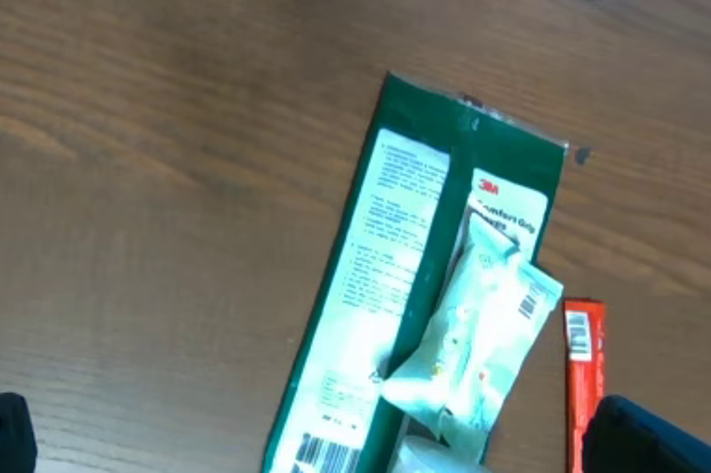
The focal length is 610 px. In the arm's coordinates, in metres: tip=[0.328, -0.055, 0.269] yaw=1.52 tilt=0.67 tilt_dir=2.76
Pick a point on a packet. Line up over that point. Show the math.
Packet: at (451, 382)
Spot straight below the gripper: (185, 346)
Error right in the picture ≈ 0.150 m
Error up in the picture ≈ -0.019 m
Picture right, in the arm's axes = (cos(yaw), sin(yaw)) = (cos(1.52), sin(1.52)) = (0.051, 0.999)
Picture up, in the arm's axes = (-sin(yaw), cos(yaw)) = (-0.999, 0.051)
Move = error right · picture right + error up · picture up = 0.150 · (0.051, 0.999) + (-0.019) · (-0.999, 0.051) = (0.027, 0.149) m
Goal = tip + move = (0.328, -0.055) + (0.027, 0.149) = (0.355, 0.094) m
Length of the move = √(0.027² + 0.149²) = 0.151 m
Lined up already (within 0.02 m)? 0.151 ≥ 0.02, so no
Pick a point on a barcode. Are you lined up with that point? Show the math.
Barcode: at (326, 458)
Spot straight below the gripper: (185, 346)
Error right in the picture ≈ 0.083 m
Error up in the picture ≈ -0.065 m
Picture right, in the arm's axes = (cos(yaw), sin(yaw)) = (cos(1.52), sin(1.52)) = (0.051, 0.999)
Picture up, in the arm's axes = (-sin(yaw), cos(yaw)) = (-0.999, 0.051)
Move = error right · picture right + error up · picture up = 0.083 · (0.051, 0.999) + (-0.065) · (-0.999, 0.051) = (0.069, 0.080) m
Goal = tip + move = (0.328, -0.055) + (0.069, 0.080) = (0.397, 0.025) m
Length of the move = √(0.069² + 0.080²) = 0.106 m
Lined up (within 0.02 m)? 0.106 ≥ 0.02, so no
